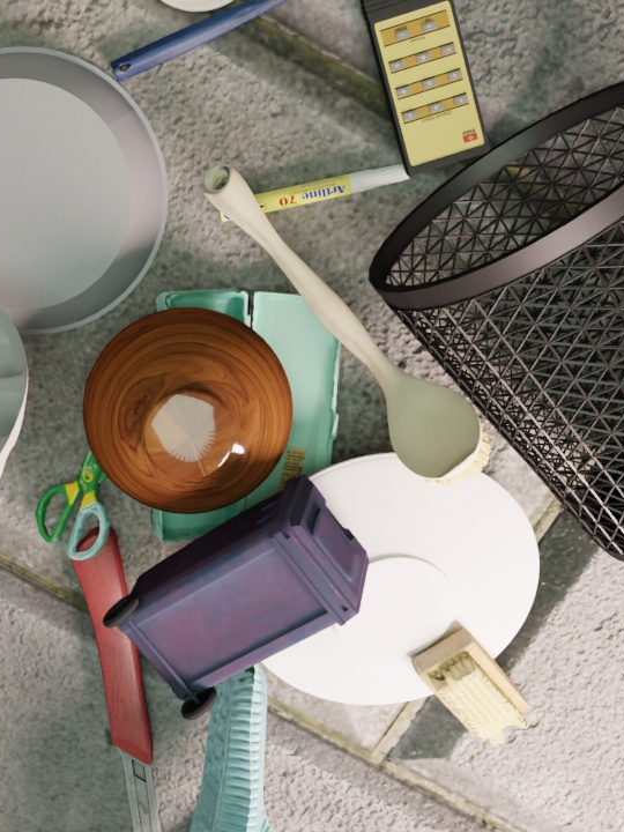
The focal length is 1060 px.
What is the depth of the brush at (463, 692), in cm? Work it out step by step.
Edges: (428, 647), (505, 742)
Real size across the line of sight ≈ 9.2 cm
Size in the image = √((505 - 428)² + (742 - 647)²) = 122 px
Depth = focal length × real size / size in the image = 1060 × 9.2 / 122 = 79.9 cm
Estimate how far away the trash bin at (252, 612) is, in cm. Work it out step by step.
Edges: (148, 659), (351, 532)
Real size across the line of sight ≈ 16.5 cm
Size in the image = √((351 - 148)² + (659 - 532)²) = 239 px
Depth = focal length × real size / size in the image = 1060 × 16.5 / 239 = 73.2 cm
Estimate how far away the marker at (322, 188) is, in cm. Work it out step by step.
Edges: (258, 204), (406, 171)
Real size across the line of sight ≈ 10.6 cm
Size in the image = √((406 - 258)² + (204 - 171)²) = 152 px
Depth = focal length × real size / size in the image = 1060 × 10.6 / 152 = 73.9 cm
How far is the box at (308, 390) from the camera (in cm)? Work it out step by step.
Edges: (193, 290), (193, 539)
Real size across the line of sight ≈ 18.2 cm
Size in the image = 539 - 290 = 249 px
Depth = focal length × real size / size in the image = 1060 × 18.2 / 249 = 77.5 cm
